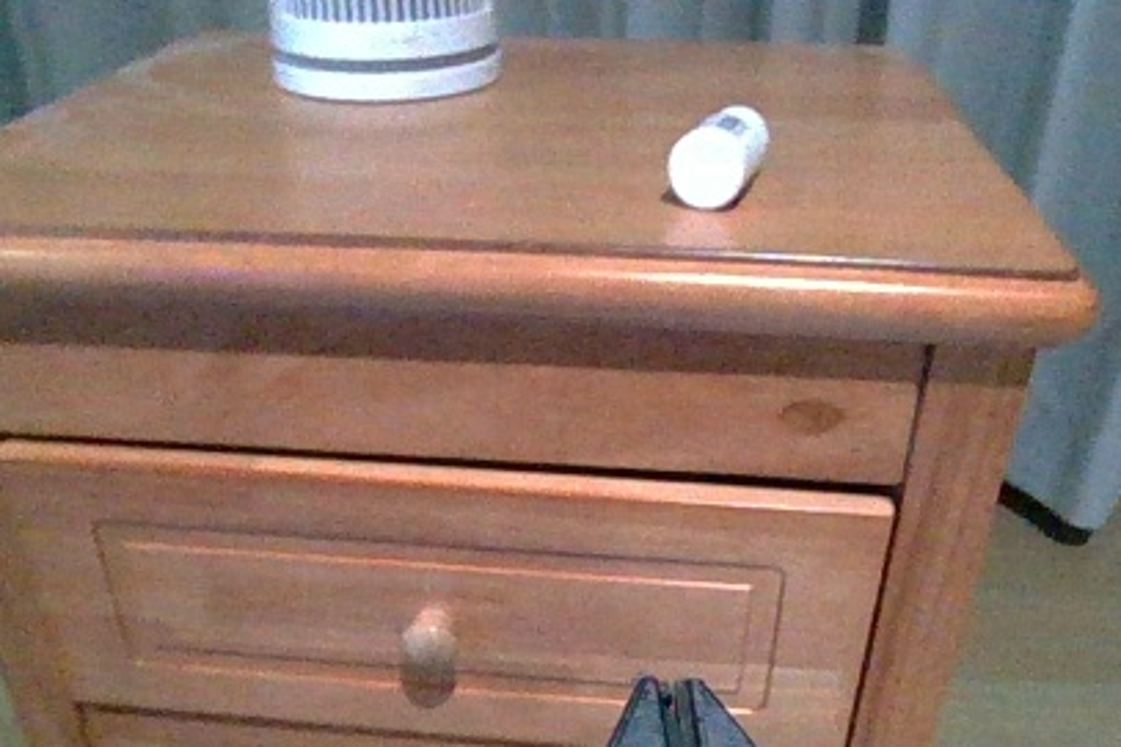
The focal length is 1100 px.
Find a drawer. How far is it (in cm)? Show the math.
Position in the image: (428, 599)
Edges: (34, 573), (866, 632)
Size in pixels = sqrt((866 - 34)**2 + (632 - 573)**2) = 834 px
True size ~ 38.0 cm
Depth = focal length * true size / size in pixels = 1100 * 38.0 / 834 = 50.1 cm
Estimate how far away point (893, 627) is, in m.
0.473
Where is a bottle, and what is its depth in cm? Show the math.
Position in the image: (717, 158)
Edges: (693, 130), (746, 183)
Size in pixels = sqrt((746 - 693)**2 + (183 - 130)**2) = 75 px
True size ~ 2.9 cm
Depth = focal length * true size / size in pixels = 1100 * 2.9 / 75 = 42.5 cm
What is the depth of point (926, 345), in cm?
40.5
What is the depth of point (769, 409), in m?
0.425
